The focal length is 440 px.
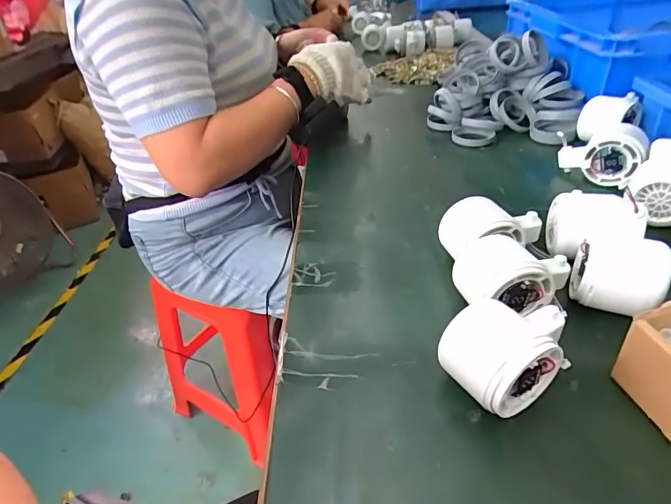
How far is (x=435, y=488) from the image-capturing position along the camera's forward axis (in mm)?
252

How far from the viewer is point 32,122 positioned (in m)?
1.70

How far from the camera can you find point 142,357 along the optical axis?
142.9 centimetres

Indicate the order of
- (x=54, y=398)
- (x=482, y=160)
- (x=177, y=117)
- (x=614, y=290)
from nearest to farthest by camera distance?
(x=614, y=290) → (x=177, y=117) → (x=482, y=160) → (x=54, y=398)

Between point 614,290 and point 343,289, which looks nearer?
point 614,290

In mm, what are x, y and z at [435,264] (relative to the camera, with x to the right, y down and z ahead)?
(95, 12, 426)

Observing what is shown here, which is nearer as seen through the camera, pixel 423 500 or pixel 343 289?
pixel 423 500

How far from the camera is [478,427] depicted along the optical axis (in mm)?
281

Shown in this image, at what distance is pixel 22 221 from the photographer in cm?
154.3

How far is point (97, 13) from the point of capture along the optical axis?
0.49m

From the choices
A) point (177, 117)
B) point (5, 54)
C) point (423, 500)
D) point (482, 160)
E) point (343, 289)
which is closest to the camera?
point (423, 500)

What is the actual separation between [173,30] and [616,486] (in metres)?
0.58

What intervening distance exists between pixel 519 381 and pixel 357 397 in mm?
101

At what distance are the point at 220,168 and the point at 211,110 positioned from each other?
7.6 centimetres

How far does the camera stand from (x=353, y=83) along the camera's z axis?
74.8 cm

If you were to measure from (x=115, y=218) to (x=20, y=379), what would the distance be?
3.141ft

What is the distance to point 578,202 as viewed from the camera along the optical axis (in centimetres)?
39.9

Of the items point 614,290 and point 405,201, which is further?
point 405,201

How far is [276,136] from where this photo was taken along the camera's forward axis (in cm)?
62.0

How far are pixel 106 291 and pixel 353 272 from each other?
1496 millimetres

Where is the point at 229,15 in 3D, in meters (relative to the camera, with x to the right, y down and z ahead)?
(-0.158, -0.349, 0.639)

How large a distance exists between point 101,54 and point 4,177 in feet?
4.38

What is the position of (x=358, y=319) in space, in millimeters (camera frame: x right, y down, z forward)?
(19, 56, 363)
